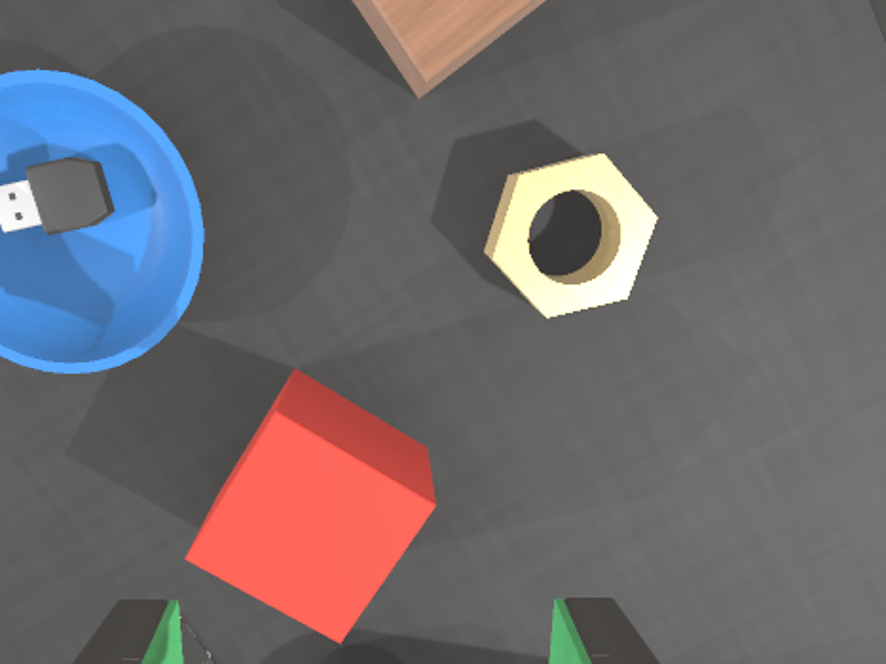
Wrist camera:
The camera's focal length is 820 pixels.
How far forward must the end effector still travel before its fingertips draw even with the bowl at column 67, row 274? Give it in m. approximately 0.118m
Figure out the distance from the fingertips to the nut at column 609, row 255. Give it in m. approximately 0.135m
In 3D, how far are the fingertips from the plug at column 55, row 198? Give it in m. approximately 0.153m
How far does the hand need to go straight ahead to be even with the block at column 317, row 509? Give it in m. approximately 0.073m
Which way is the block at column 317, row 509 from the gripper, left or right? left
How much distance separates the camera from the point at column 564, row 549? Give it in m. approximately 0.266m
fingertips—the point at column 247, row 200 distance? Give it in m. approximately 0.143m
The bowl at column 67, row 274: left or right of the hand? left
